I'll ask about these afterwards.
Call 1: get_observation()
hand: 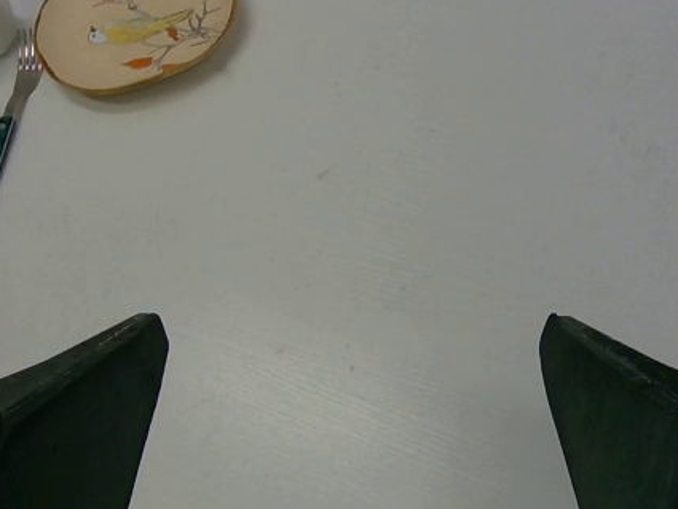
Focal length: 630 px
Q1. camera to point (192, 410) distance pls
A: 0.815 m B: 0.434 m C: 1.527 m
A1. B

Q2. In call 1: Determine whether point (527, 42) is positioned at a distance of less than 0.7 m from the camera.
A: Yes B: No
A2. A

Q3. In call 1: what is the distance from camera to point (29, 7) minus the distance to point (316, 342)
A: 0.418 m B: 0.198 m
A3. B

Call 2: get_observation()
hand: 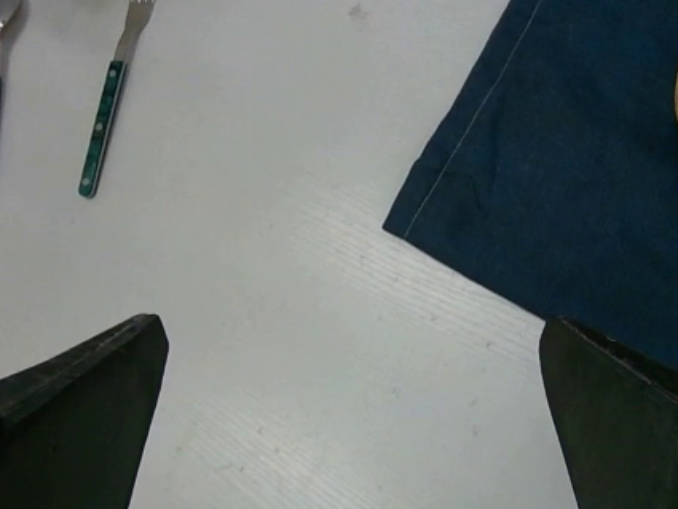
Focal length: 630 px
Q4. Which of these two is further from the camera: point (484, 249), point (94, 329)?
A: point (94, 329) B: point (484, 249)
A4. A

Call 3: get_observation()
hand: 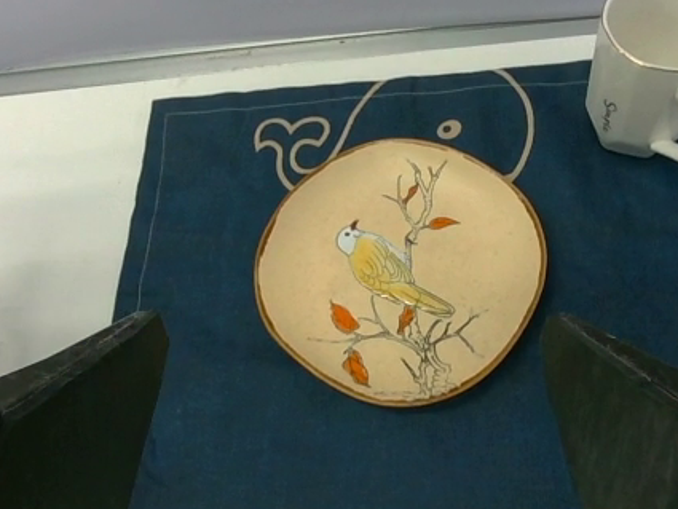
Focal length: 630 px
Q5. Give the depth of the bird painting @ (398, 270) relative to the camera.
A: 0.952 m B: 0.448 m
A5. B

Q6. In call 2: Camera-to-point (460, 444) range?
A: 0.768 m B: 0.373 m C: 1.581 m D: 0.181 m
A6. B

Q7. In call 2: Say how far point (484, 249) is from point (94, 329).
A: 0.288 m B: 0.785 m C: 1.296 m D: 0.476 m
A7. A

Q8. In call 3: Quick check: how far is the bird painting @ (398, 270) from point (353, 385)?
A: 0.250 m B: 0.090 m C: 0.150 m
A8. B

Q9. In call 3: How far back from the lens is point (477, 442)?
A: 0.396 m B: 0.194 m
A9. A

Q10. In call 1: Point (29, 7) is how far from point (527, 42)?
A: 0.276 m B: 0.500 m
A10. B

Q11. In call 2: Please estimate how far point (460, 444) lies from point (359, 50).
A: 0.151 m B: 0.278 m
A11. B

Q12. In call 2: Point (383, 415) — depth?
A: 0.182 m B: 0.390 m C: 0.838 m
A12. B

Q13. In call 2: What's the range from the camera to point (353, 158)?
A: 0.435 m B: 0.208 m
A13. A

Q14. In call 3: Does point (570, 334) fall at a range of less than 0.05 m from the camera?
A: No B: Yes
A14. A

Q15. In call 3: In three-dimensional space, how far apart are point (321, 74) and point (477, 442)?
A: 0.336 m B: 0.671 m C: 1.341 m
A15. A

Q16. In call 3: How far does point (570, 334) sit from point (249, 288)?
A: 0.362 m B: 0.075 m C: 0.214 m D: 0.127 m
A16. A

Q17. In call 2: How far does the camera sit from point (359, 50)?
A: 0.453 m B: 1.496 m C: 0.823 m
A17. A

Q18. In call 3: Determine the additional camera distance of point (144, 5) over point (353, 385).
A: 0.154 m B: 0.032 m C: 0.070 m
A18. A

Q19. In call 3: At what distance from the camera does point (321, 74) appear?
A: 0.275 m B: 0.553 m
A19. B

